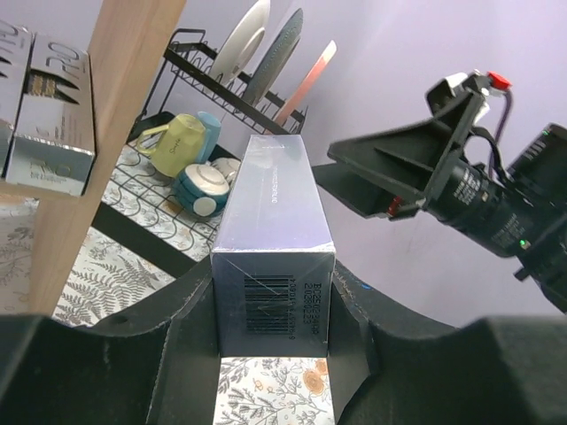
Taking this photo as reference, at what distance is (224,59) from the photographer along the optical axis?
1.859 feet

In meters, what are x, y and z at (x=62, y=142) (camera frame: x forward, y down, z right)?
(0.230, -0.049, -0.143)

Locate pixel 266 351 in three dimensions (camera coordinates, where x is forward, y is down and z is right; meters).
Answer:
(0.117, 0.046, -0.003)

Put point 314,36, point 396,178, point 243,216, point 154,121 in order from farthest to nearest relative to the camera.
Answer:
1. point 314,36
2. point 154,121
3. point 396,178
4. point 243,216

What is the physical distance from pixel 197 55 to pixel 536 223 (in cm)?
64.4

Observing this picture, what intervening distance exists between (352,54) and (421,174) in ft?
1.859

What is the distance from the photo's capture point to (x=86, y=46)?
1.960 feet

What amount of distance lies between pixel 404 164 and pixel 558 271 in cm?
17.0

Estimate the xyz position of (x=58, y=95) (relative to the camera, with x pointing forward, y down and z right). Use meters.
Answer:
(0.268, -0.094, -0.170)

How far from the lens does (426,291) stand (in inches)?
27.58

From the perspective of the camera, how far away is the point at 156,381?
65 mm

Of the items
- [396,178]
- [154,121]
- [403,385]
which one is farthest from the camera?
[154,121]

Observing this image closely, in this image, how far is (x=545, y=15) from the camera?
0.552 m

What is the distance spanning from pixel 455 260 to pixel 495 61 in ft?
1.190

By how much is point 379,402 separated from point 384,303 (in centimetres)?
2.7

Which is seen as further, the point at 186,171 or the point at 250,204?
the point at 186,171

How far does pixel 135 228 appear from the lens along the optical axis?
484 millimetres

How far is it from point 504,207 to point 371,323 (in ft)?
0.972

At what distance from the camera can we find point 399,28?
0.680 meters

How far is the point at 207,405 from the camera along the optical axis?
0.110 m

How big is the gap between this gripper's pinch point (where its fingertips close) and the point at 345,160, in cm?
14.8

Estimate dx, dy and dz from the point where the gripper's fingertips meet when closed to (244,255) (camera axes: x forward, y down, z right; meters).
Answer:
(-0.045, -0.006, -0.008)

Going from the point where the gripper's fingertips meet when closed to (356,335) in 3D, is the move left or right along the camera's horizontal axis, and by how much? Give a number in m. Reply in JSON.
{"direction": "right", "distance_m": 0.020}

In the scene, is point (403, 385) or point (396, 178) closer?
point (403, 385)

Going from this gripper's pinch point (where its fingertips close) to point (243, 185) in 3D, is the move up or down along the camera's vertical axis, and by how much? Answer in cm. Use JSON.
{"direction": "up", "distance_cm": 3.2}

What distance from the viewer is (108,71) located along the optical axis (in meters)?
0.265

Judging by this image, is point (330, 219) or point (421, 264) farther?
point (330, 219)
